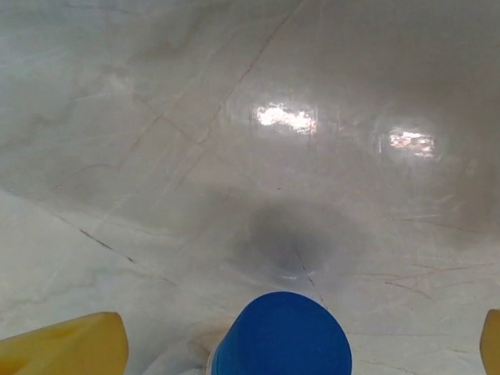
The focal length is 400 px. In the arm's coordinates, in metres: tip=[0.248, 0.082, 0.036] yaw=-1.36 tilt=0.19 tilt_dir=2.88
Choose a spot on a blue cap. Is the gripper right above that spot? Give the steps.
Blue cap: pixel (283, 356)
Spot straight below the gripper: (302, 332)
Gap right in the picture ≈ -0.004 m
Gap up in the picture ≈ 0.001 m
Picture right, in the arm's axes = (cos(yaw), sin(yaw)) = (cos(-1.36), sin(-1.36)) = (0.209, -0.978)
Picture up, in the arm's axes = (-sin(yaw), cos(yaw)) = (0.978, 0.209)
Move = gap right × picture right + gap up × picture up = -0.004 × (0.209, -0.978) + 0.001 × (0.978, 0.209) = (0.000, 0.004) m
New position = tip + move = (0.248, 0.082) + (0.000, 0.004) = (0.248, 0.086) m
Length of the move = √(0.000² + 0.004²) = 0.004 m
Lined up (within 0.02 m)? 0.004 < 0.02, so yes
